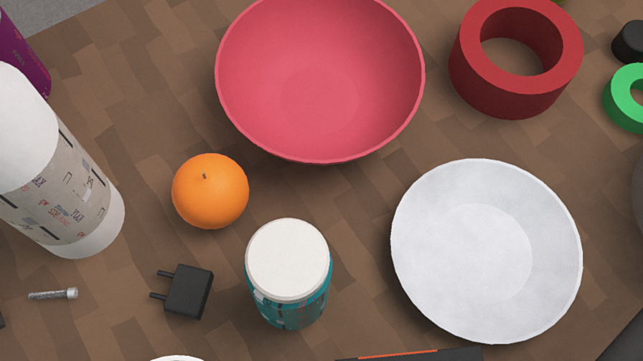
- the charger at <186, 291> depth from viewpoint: 18.9 in
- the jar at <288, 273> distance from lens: 15.1 in
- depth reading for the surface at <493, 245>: 20.2 in
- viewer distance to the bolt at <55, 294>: 19.2 in
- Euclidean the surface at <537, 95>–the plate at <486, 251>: 5.7 in
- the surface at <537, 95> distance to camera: 20.7 in
